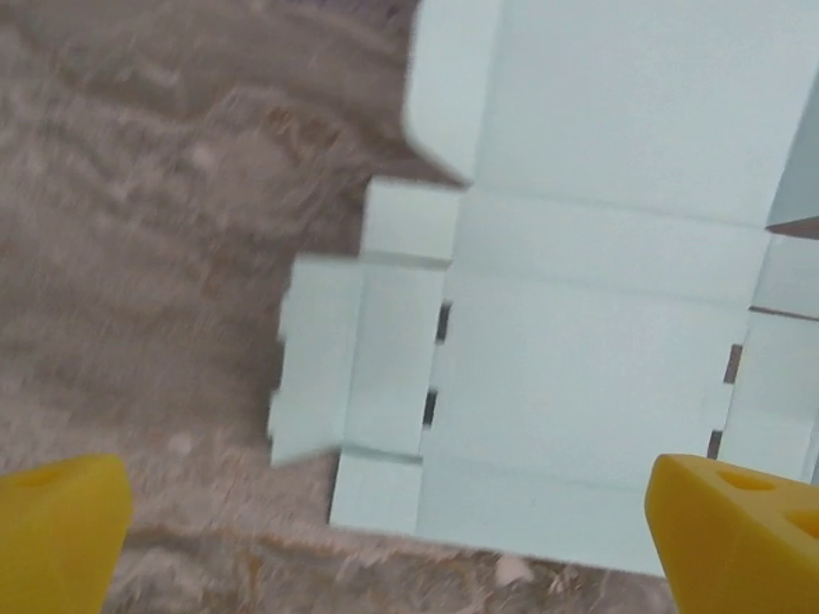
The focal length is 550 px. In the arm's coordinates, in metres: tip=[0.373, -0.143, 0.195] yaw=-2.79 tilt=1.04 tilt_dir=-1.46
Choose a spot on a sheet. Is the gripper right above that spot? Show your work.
Sheet: pixel (596, 293)
Spot straight below the gripper: (233, 560)
Error right in the picture ≈ 0.138 m
Error up in the picture ≈ 0.110 m
Picture right, in the arm's axes = (cos(yaw), sin(yaw)) = (cos(-2.79), sin(-2.79)) = (-0.939, -0.344)
Picture up, in the arm's axes = (-sin(yaw), cos(yaw)) = (0.344, -0.939)
Move = error right × picture right + error up × picture up = 0.138 × (-0.939, -0.344) + 0.110 × (0.344, -0.939) = (-0.092, -0.151) m
New position = tip + move = (0.373, -0.143) + (-0.092, -0.151) = (0.281, -0.294) m
Distance to move = √((-0.092)² + (-0.151)²) = 0.177 m
Lined up (within 0.02 m)? 0.177 ≥ 0.02, so no
